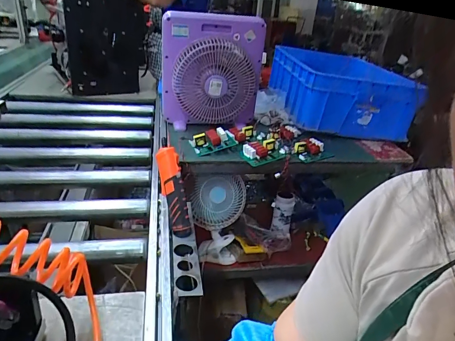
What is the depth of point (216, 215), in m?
1.101
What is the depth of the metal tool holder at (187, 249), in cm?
71.1
